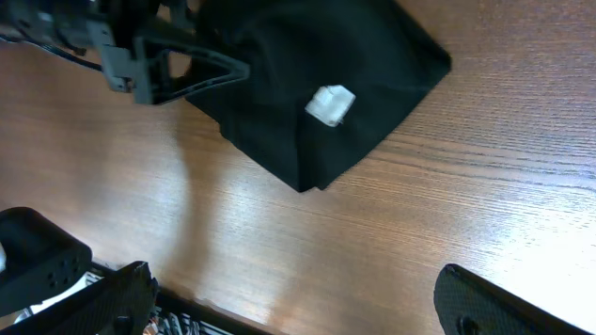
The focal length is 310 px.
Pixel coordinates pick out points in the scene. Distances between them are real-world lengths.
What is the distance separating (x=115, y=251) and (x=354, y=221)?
500 millimetres

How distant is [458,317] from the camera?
0.084m

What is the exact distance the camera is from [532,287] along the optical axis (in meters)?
0.273

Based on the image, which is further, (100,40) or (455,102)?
(455,102)

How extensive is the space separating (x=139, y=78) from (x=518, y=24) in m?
0.258

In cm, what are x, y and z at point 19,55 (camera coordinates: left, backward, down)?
(42.6, -45.6, -17.2)

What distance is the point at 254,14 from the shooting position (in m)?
0.268

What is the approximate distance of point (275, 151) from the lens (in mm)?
324

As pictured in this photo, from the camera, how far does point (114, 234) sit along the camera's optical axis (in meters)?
0.556

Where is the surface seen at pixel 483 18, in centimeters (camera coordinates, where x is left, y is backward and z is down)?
(-12.9, -21.2, -10.4)

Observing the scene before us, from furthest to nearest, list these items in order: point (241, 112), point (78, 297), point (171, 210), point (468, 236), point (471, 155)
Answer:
point (171, 210) > point (241, 112) > point (468, 236) > point (471, 155) > point (78, 297)

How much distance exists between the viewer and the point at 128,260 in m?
0.575

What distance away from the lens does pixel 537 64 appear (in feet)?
0.689

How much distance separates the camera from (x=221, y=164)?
371 mm

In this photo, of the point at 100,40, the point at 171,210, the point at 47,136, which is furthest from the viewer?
the point at 47,136

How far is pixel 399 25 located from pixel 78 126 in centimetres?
48.2

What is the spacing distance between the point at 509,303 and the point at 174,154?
39.6cm

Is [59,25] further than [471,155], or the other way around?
[471,155]

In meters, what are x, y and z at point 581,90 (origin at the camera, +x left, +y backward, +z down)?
(-0.191, -0.206, -0.052)

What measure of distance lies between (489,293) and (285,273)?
353mm

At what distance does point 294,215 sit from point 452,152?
180 millimetres

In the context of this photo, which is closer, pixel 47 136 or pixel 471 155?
pixel 471 155

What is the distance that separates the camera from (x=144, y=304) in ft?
0.294
